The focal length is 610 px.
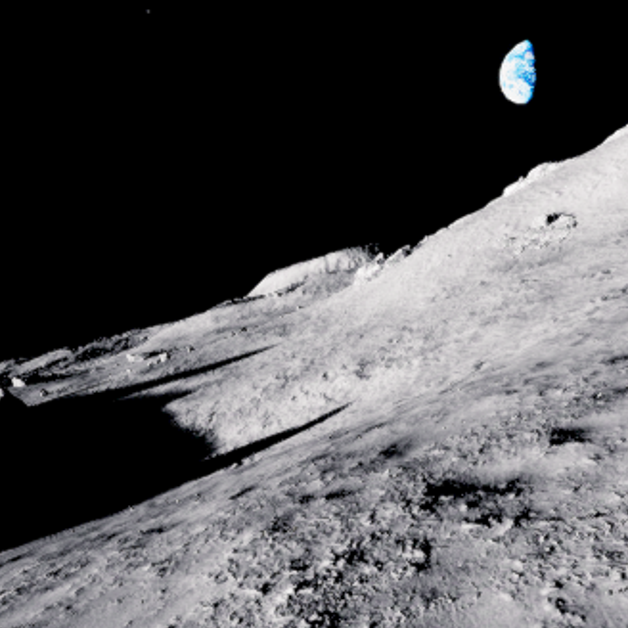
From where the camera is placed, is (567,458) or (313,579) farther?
(567,458)

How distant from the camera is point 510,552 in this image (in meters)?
2.72

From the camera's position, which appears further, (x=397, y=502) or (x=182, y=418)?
(x=182, y=418)

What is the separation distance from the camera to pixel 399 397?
24093mm

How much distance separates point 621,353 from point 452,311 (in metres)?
38.7

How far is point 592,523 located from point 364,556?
51.4 inches

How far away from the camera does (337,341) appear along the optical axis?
5834 centimetres

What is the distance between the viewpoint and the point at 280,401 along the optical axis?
143 feet

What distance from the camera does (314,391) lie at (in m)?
41.7

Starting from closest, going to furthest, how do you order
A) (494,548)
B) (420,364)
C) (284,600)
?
(494,548) → (284,600) → (420,364)

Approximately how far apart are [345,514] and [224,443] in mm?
34879

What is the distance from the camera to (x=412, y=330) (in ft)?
150

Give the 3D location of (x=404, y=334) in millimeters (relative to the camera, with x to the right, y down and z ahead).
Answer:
(7054, 1648, 45784)

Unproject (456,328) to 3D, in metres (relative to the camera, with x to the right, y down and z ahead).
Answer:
(9.32, 1.01, 38.60)

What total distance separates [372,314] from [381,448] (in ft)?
206

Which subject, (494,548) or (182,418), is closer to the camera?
(494,548)

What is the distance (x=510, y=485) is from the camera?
12.1 feet

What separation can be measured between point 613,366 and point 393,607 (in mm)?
5057

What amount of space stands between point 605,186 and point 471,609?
6613 centimetres

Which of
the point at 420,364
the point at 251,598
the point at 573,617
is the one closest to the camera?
the point at 573,617

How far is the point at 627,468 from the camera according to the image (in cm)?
322

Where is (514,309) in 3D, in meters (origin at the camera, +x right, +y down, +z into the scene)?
(11.88, -0.22, 34.85)

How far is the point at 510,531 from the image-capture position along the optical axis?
9.67 feet
